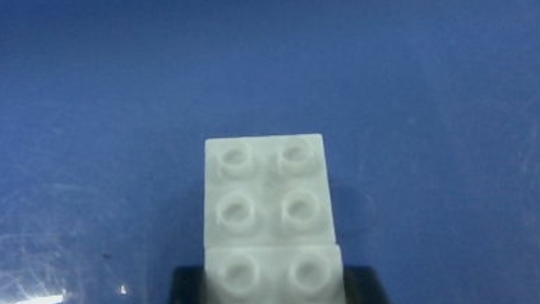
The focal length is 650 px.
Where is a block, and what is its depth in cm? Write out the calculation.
Location: (265, 181)
Edge pixels: (205, 192), (328, 188)
Apparent size = √((328 − 205)² + (192 − 188)²) = 123 px
Physical size ≈ 3.2 cm
Distance = focal length × physical size ÷ apparent size = 650 × 3.2 ÷ 123 = 16.9 cm
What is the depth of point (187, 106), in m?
0.21
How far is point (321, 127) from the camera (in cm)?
20.5
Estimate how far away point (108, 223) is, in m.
0.19
